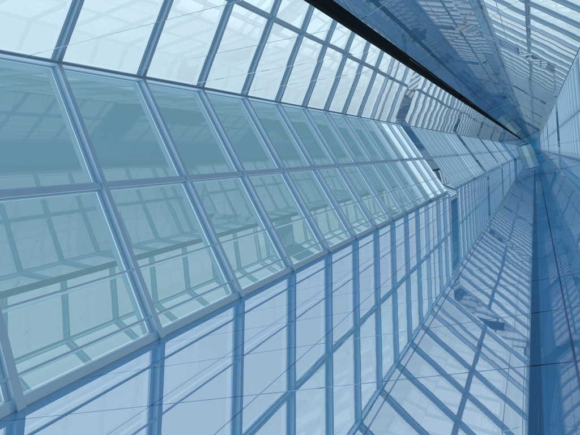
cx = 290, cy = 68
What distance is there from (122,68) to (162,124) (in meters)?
1.37

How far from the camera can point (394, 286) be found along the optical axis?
5675mm

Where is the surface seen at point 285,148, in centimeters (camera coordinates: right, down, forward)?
(-33, 620, 3714)

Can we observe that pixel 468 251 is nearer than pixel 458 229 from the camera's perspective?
Yes

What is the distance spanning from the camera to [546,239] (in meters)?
6.06

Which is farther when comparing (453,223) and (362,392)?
(453,223)

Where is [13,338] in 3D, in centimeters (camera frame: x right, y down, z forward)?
(-2831, 2766, 4906)

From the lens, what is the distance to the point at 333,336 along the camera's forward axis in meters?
4.27

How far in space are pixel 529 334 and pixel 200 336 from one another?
405 cm

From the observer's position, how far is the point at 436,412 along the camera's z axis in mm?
2403

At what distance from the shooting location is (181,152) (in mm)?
45818

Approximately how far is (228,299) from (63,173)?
5085 cm

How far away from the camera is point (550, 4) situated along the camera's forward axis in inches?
445

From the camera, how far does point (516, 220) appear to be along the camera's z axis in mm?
8599

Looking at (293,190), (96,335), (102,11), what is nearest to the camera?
(102,11)

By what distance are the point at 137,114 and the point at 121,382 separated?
47752 millimetres

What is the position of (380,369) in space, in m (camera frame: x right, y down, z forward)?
(0.60, 2.00, 3.19)

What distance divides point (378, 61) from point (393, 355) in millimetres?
7182

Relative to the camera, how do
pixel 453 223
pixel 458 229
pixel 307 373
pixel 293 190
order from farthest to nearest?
pixel 293 190
pixel 453 223
pixel 458 229
pixel 307 373

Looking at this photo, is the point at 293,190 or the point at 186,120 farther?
the point at 186,120

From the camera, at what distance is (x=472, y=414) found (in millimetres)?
2289

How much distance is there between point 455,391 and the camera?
2584 millimetres

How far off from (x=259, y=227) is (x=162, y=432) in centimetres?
3586
